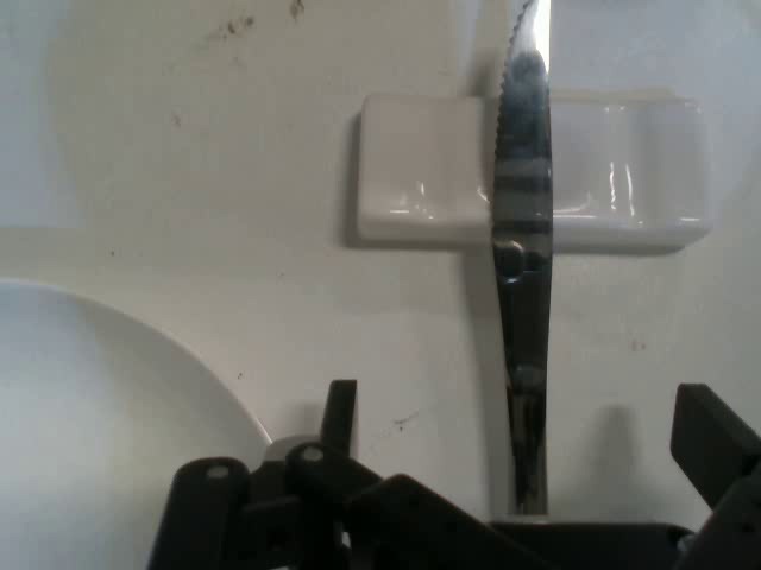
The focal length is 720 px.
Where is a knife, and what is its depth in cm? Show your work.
Position in the image: (523, 297)
Edges: (494, 257), (551, 257)
Apparent size = 551 - 494 = 57 px
True size ~ 1.6 cm
Distance = focal length * true size / apparent size = 720 * 1.6 / 57 = 20.2 cm
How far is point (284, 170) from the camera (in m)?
0.226
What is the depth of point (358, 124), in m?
0.229
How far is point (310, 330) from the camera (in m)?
0.219
